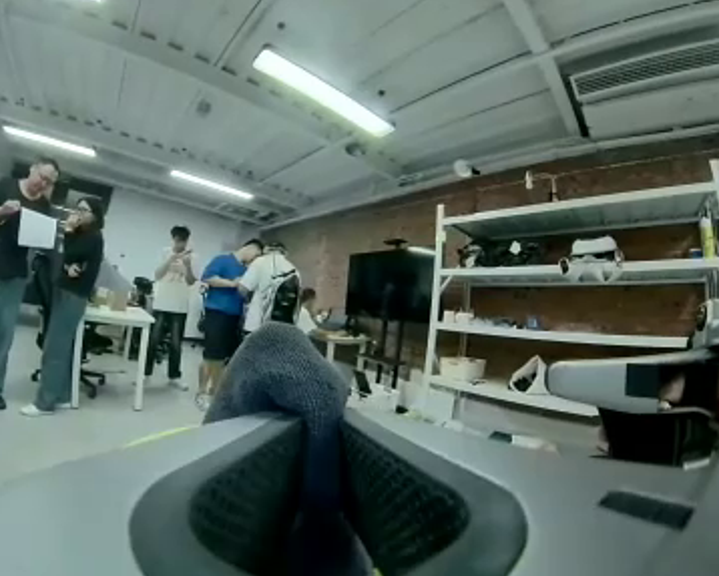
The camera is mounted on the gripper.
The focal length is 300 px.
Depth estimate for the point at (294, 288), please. 2.49 m.
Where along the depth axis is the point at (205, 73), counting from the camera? The camera is 2.03 m from the point at (205, 73).
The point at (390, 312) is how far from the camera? 3.26 m from the camera.
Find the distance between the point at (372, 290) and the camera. 3.48 m.
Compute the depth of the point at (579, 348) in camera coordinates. Roughly 2.29 m.
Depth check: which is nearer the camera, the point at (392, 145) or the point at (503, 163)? The point at (503, 163) is nearer.
